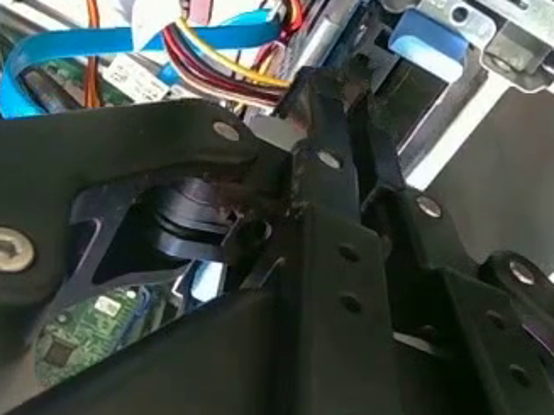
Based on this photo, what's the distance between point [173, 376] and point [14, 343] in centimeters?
1.7
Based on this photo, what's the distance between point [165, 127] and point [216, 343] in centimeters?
3.9
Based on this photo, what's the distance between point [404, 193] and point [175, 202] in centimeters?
4.5
